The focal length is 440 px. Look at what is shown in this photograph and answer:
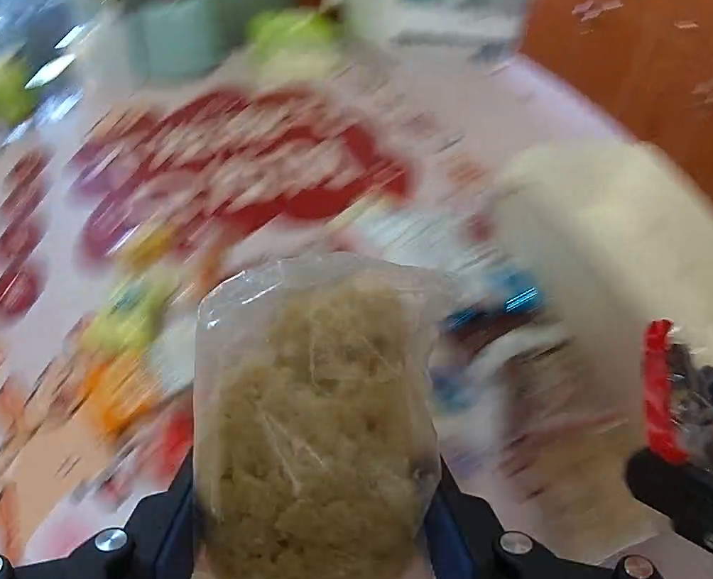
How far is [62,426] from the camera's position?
224 mm

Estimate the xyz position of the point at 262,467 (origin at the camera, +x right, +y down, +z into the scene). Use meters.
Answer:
(-0.020, 0.038, 0.087)

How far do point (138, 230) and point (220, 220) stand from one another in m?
0.072

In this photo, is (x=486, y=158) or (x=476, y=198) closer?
(x=476, y=198)

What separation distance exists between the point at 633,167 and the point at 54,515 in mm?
616

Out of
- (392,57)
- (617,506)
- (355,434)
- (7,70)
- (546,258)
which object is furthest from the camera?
(392,57)

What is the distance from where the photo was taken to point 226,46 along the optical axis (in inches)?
25.11

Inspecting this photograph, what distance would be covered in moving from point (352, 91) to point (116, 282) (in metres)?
0.396

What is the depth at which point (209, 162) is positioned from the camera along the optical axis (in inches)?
16.03

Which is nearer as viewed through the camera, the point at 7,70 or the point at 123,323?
the point at 123,323

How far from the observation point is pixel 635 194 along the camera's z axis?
428mm

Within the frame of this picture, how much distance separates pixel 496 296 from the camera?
1.004 feet

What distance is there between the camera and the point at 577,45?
1681 mm

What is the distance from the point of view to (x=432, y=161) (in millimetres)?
453

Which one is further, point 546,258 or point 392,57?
point 392,57

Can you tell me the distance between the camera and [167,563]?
2.51 inches

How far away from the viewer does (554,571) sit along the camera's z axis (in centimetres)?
6.0

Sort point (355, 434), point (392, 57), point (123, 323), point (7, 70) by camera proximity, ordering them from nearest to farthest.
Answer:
point (355, 434) → point (123, 323) → point (7, 70) → point (392, 57)

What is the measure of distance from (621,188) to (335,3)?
0.491m

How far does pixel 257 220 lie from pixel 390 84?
34.4 centimetres

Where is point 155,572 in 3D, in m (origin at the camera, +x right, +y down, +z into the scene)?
(-0.035, 0.050, 0.060)

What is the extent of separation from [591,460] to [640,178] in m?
0.346

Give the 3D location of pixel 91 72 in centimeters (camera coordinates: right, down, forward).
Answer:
(-34.5, -31.3, 46.3)
